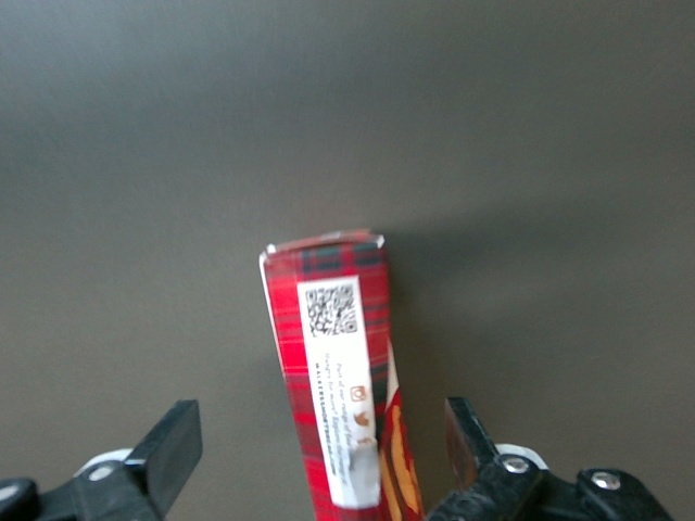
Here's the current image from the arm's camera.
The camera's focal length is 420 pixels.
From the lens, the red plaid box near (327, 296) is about 13.5 centimeters away.
